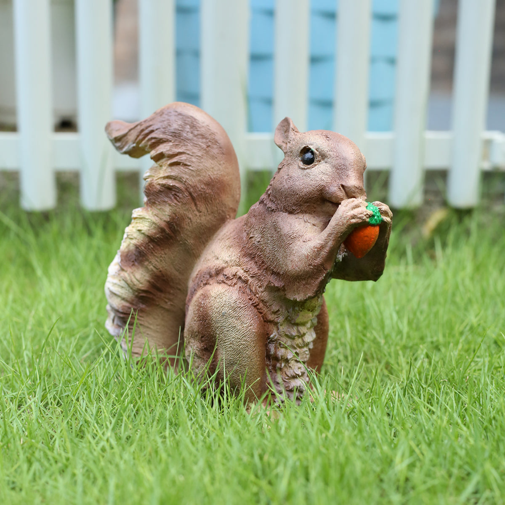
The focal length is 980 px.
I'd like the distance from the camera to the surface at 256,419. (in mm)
The surface at 256,419 has a depth from the camera of 1025 millimetres.
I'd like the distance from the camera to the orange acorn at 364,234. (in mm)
From the viewpoint of this photo, the orange acorn at 364,234 is 1017 millimetres away.
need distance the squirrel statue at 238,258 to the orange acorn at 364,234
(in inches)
distance from the squirrel statue at 238,258 to the orange acorn at 364,234 is roughly 6 inches
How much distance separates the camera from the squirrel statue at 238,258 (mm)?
The depth of the squirrel statue at 238,258 is 1077 millimetres.
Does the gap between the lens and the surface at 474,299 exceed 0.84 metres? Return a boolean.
True
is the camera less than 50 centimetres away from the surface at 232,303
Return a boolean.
False
